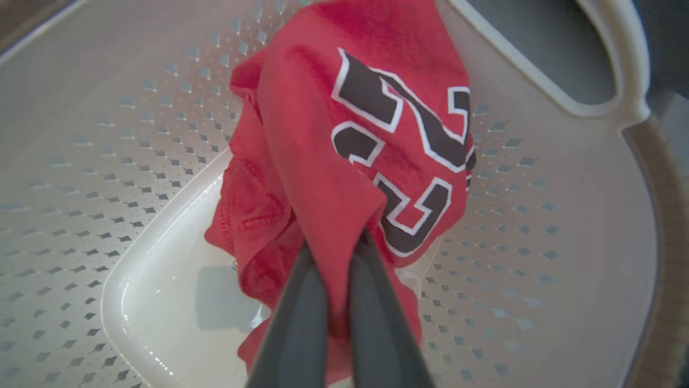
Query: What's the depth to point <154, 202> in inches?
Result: 7.4 inches
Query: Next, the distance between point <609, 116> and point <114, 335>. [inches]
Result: 12.3 inches
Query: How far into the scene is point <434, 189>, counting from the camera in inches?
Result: 4.1 inches
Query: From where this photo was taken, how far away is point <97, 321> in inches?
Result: 6.9 inches
